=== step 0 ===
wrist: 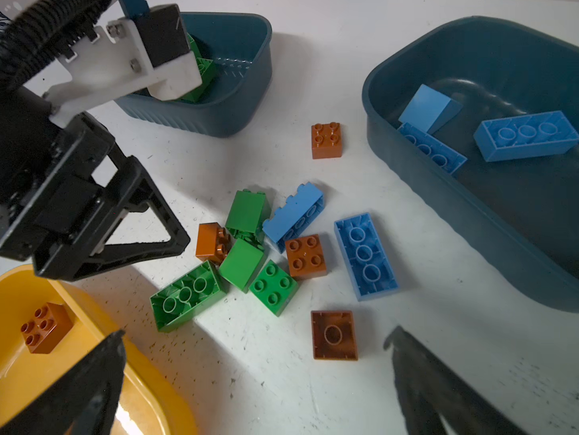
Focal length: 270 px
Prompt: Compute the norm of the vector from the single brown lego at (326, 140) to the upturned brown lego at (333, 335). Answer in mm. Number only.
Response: 178

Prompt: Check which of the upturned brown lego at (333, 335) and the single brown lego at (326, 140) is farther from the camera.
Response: single brown lego

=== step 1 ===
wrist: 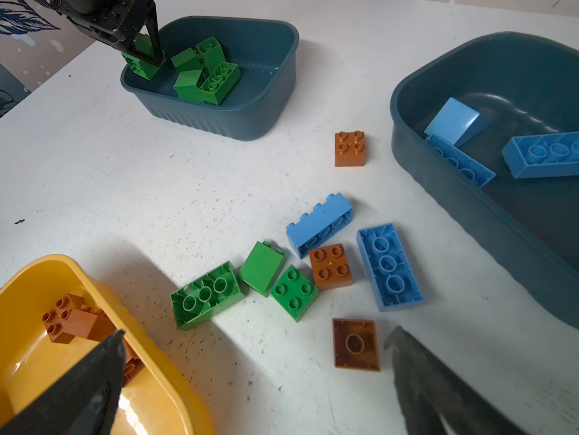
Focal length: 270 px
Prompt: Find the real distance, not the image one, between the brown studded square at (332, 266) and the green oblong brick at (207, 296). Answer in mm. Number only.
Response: 121

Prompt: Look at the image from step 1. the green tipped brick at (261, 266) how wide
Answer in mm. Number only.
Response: 33

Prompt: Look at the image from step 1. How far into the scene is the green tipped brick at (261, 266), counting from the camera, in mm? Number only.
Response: 256

